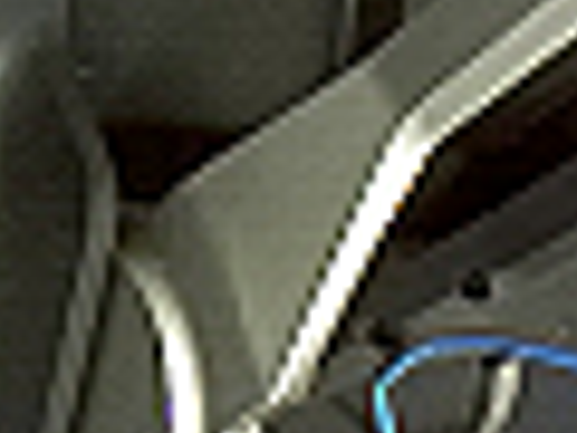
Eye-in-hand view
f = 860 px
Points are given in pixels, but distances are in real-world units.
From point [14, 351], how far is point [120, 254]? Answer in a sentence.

The real-world distance between point [14, 351] and point [120, 254] is approximately 48 millimeters.

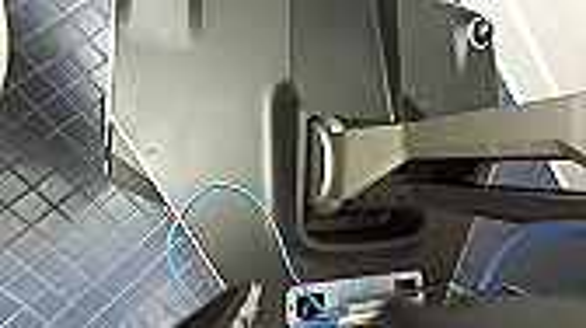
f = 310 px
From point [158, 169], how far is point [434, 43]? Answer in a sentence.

The real-world distance between point [158, 169] and point [434, 43] is approximately 482 millimeters.

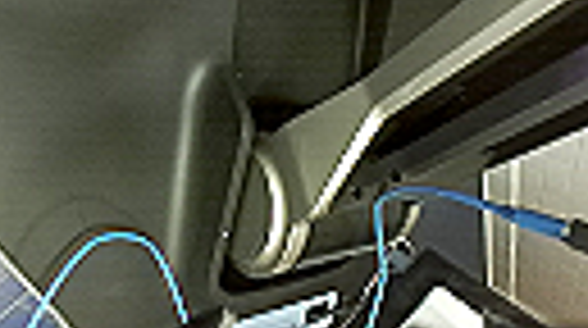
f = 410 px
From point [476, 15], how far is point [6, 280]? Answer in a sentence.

The real-world distance between point [476, 15] and point [6, 280] is approximately 702 millimeters.

